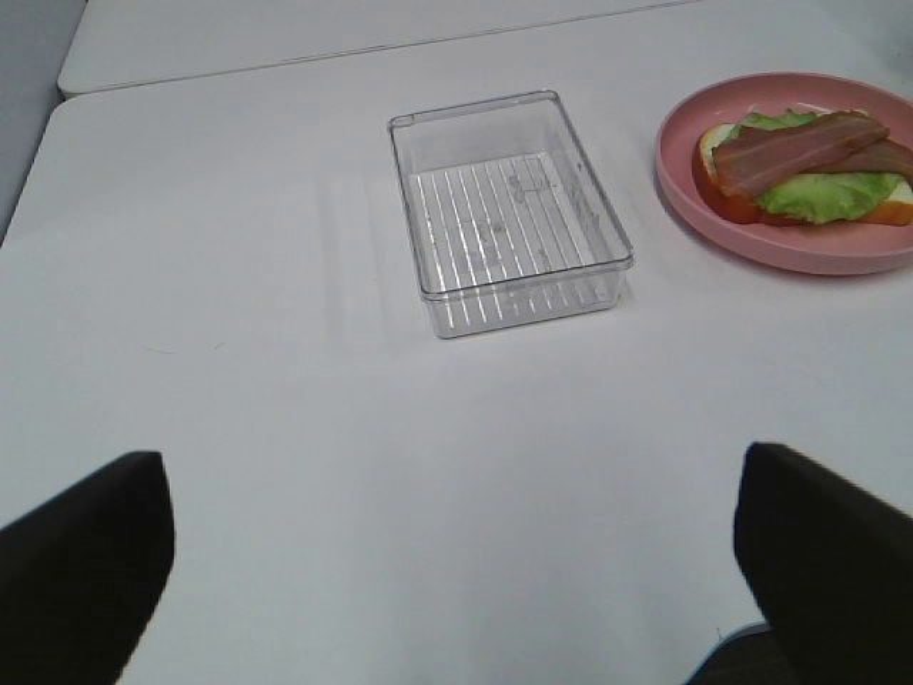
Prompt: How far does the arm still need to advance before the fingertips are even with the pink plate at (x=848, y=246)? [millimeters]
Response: Still 355 mm.

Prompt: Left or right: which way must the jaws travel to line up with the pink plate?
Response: Right, judging by the image.

